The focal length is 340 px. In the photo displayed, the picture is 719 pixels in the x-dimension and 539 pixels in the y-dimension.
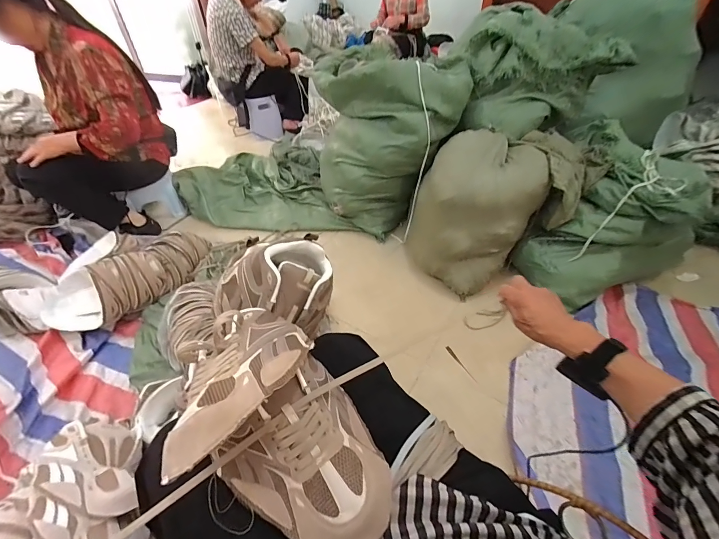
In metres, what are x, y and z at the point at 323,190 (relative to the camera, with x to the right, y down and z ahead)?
(-0.172, -0.372, 1.580)

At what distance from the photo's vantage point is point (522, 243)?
117.0cm

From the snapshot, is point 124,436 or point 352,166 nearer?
point 124,436

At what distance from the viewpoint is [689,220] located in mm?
936

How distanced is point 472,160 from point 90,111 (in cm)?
130.6

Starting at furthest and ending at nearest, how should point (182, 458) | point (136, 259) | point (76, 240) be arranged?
1. point (76, 240)
2. point (136, 259)
3. point (182, 458)

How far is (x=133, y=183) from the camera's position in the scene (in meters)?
1.427

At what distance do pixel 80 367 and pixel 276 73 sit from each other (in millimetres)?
1984

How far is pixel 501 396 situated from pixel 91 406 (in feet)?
3.760

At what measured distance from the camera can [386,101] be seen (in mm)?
1181

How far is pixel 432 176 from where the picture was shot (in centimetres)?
113.3

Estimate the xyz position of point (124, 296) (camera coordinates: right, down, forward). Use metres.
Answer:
(-0.750, 0.087, 1.070)

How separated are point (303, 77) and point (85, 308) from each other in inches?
74.84

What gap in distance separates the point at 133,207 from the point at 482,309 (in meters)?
1.494

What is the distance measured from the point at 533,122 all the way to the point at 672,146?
646mm

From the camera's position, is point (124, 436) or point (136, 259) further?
point (136, 259)

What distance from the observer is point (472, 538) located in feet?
1.129

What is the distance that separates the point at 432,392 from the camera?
0.972 meters

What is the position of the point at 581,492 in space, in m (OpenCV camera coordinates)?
(0.503, 0.506, 0.759)

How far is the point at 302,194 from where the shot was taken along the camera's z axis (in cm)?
163.9

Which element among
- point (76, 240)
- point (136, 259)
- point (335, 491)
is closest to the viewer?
point (335, 491)

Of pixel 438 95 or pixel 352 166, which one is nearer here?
pixel 438 95

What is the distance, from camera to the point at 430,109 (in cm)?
114.2
